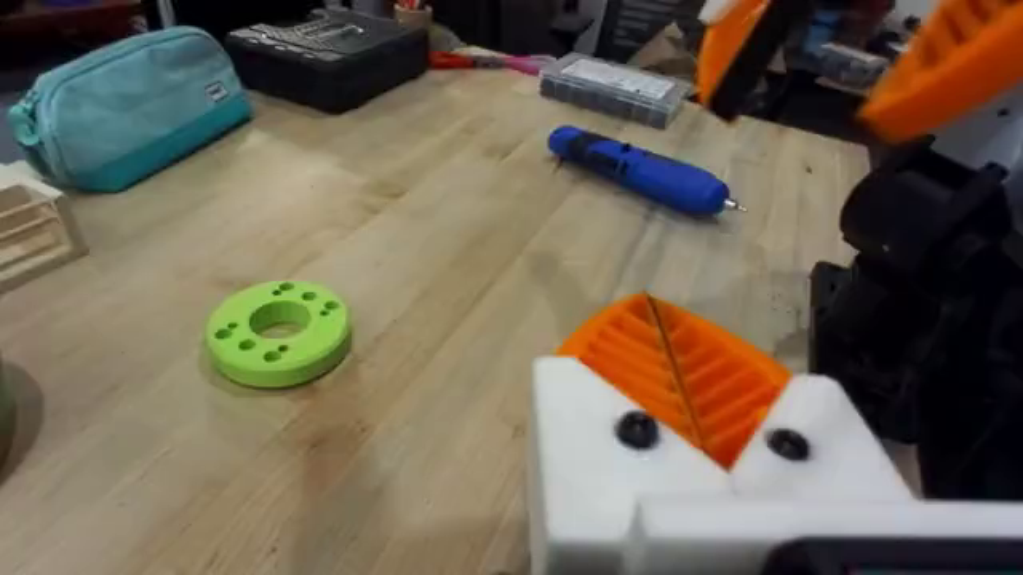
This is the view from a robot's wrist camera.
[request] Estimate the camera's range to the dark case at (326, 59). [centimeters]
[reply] Roughly 67.1 centimeters from the viewpoint.
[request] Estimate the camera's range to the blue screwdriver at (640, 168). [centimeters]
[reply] Roughly 60.3 centimeters from the viewpoint.
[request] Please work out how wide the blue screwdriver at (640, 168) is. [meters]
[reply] 0.044 meters wide.
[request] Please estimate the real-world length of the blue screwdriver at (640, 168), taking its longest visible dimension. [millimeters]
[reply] 219 millimeters or so.
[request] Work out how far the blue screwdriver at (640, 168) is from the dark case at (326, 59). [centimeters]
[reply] Somewhere around 37.9 centimeters.
